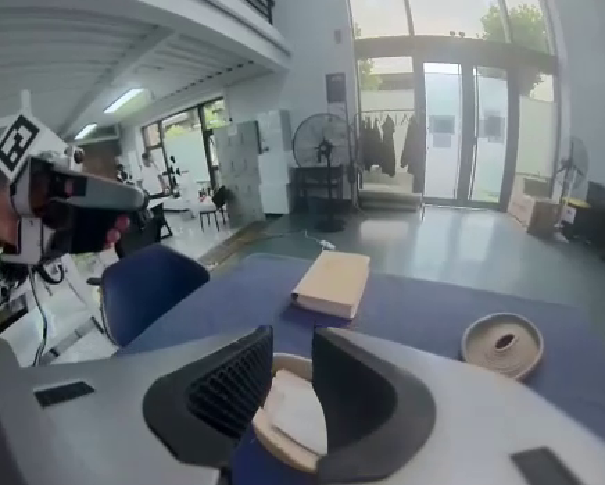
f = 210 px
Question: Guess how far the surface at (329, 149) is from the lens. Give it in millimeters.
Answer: It's 2347 mm away.

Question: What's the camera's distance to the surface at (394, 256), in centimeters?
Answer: The depth is 217.7 cm.

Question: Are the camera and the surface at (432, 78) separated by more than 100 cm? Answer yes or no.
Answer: yes

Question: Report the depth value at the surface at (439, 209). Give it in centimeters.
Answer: About 324.5 cm.

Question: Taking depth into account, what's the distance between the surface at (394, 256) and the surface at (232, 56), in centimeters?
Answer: About 364.0 cm apart.

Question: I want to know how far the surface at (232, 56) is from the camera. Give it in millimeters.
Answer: Roughly 2379 mm.

